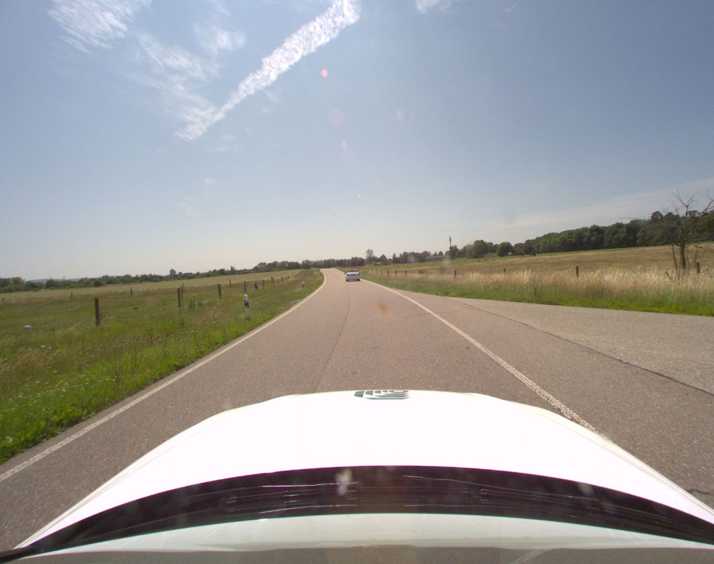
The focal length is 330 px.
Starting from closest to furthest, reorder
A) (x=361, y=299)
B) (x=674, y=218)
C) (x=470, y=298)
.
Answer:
(x=674, y=218), (x=470, y=298), (x=361, y=299)

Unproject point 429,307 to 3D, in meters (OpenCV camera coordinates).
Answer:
(2.73, 0.94, 12.31)

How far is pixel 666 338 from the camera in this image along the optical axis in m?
6.07

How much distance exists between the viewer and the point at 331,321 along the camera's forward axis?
10195 mm

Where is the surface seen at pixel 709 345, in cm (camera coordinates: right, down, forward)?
(606, 109, 541)

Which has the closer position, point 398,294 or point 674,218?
point 674,218

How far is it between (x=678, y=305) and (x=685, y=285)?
112 cm

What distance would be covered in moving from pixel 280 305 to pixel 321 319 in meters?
7.89

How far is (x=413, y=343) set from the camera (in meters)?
6.67

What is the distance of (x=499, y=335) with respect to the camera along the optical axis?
6.91m

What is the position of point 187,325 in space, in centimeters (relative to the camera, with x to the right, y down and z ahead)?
(-507, 129, 1044)

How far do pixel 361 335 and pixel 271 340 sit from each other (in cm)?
231

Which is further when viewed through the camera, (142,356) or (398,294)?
(398,294)

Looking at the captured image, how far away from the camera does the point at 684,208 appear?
1016 centimetres

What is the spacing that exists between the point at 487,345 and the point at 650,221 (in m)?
10.7

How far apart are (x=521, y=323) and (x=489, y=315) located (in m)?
1.51

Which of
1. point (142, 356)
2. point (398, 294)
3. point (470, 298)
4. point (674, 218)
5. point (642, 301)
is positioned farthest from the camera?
point (398, 294)

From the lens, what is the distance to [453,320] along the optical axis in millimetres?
9072

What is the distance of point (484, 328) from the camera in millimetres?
7819

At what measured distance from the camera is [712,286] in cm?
852

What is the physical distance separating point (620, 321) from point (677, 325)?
1030 mm

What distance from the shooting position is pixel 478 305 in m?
12.4

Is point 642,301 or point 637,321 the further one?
point 642,301
